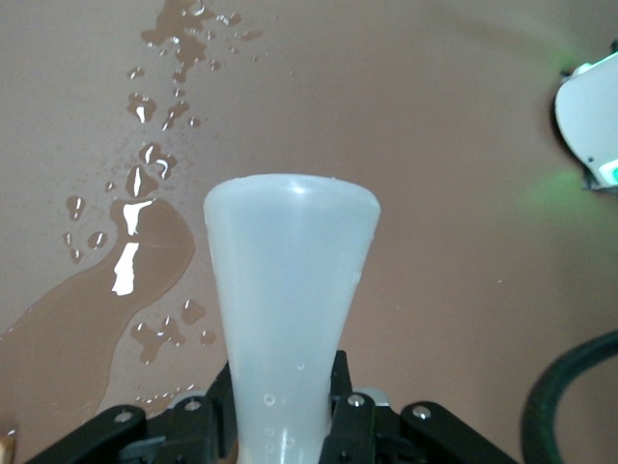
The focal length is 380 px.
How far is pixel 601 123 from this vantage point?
464 millimetres

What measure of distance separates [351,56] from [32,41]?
0.302 m

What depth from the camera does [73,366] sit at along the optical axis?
0.870 feet

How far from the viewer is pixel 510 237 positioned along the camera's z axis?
438 mm

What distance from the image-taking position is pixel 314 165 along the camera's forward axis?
0.371 metres

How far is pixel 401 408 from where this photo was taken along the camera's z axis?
0.341 metres

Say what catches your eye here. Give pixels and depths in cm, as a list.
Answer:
- sauce (291, 289): 10.7 cm

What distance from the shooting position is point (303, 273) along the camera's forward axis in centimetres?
10.8

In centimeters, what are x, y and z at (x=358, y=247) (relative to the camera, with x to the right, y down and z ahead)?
(1.5, 0.4, 11.6)

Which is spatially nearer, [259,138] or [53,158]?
[53,158]

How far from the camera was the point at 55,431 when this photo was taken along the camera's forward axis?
9.95 inches

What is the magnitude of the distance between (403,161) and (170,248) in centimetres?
25.7

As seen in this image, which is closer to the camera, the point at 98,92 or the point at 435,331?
the point at 98,92

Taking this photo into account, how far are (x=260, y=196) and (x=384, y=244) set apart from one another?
282 millimetres

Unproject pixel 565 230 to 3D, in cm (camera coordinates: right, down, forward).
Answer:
(32.4, -0.4, 47.2)

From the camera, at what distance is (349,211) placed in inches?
4.37

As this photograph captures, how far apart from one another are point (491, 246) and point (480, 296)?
6.1 cm

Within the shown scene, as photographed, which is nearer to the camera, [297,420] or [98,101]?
[297,420]
